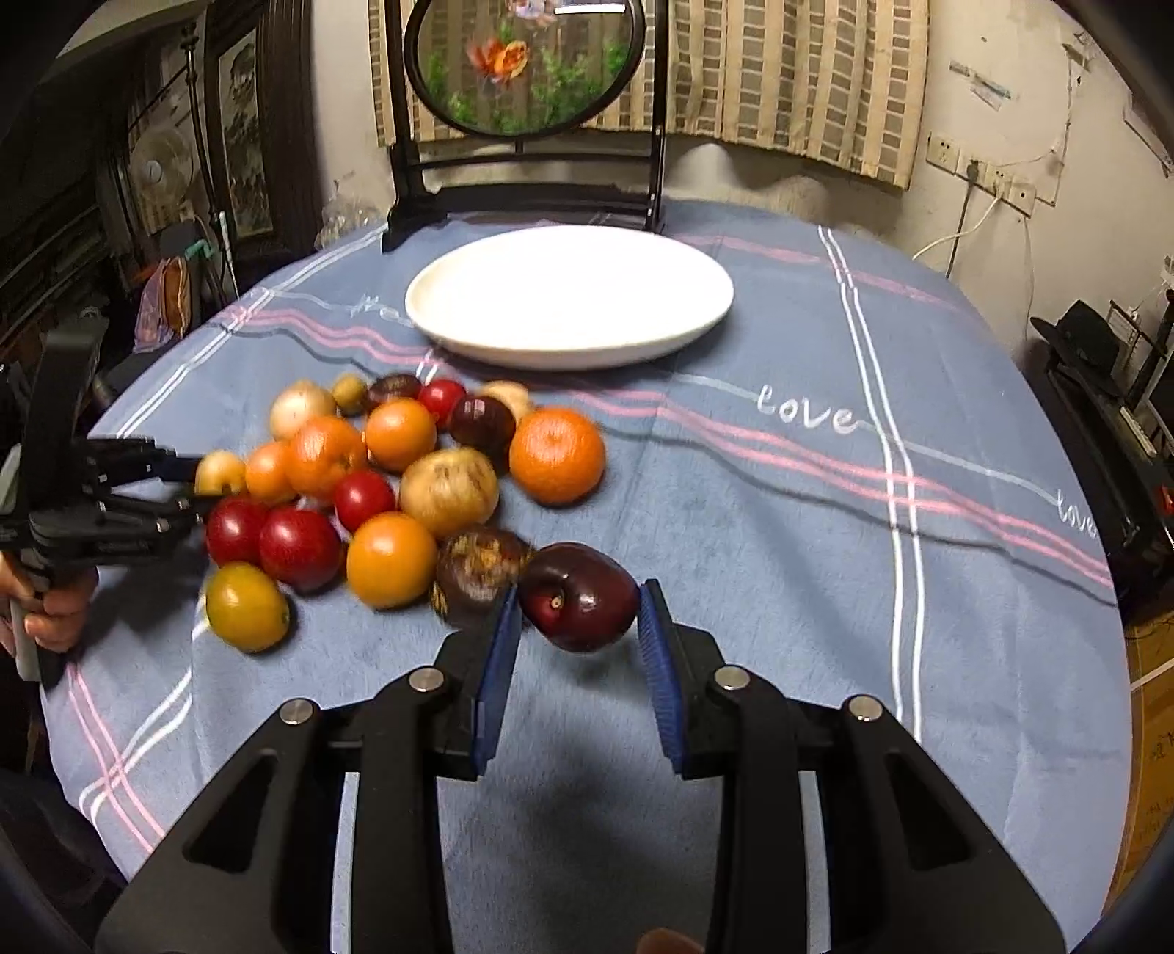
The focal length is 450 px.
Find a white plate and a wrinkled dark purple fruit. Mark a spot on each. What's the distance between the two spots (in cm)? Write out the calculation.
White plate: at (548, 296), depth ≈ 35.8 cm
Wrinkled dark purple fruit: at (577, 594), depth ≈ 11.1 cm
Gap across the image ≈ 18.5 cm
Depth gap = 35.8 - 11.1 = 24.7 cm
Distance = sqrt(gap across the image^2 + depth gap^2) = sqrt(18.5^2 + 24.7^2) = 30.9 cm
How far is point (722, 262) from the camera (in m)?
0.407
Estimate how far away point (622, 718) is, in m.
0.143
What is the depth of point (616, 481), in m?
0.220
